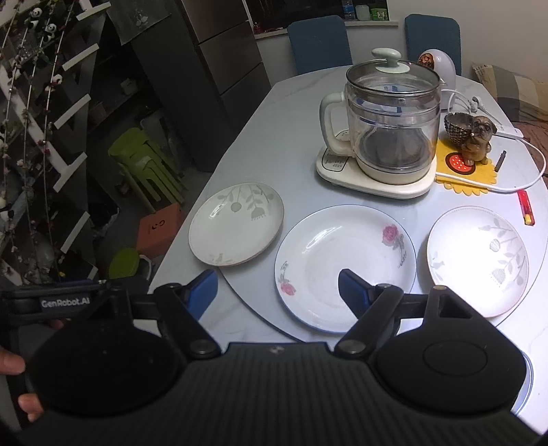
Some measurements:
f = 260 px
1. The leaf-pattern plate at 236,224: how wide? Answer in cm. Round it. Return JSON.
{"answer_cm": 19}
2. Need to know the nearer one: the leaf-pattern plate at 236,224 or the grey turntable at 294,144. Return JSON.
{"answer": "leaf-pattern plate"}
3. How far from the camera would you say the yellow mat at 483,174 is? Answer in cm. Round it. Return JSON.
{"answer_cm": 39}
